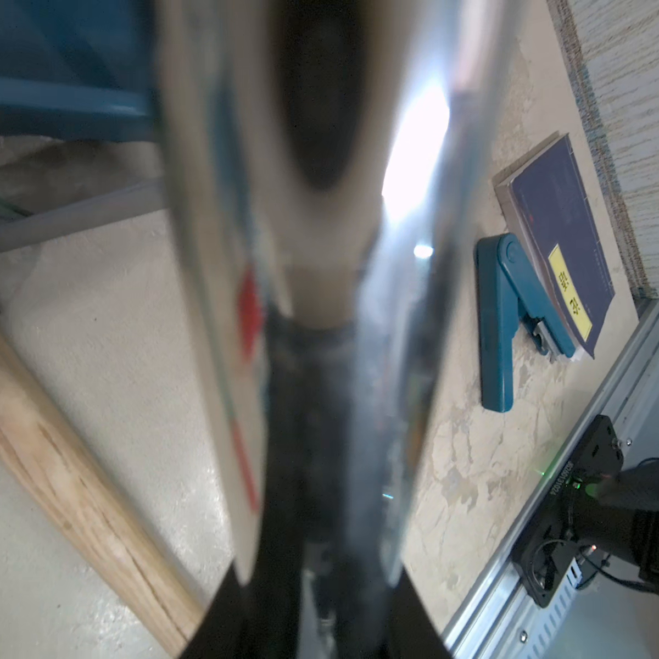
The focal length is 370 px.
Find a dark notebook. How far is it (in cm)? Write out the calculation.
Position in the image: (541, 193)
Edge pixels: (529, 154), (591, 355)
Size in the image = √((591 − 529)² + (355 − 154)²) = 210 px
Real size ≈ 19.6 cm
Distance from the camera = focal length × real size ÷ size in the image = 370 × 19.6 ÷ 210 = 34.5 cm
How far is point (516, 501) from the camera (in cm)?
34.9
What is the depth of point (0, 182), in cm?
17.0
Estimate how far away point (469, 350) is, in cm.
31.9
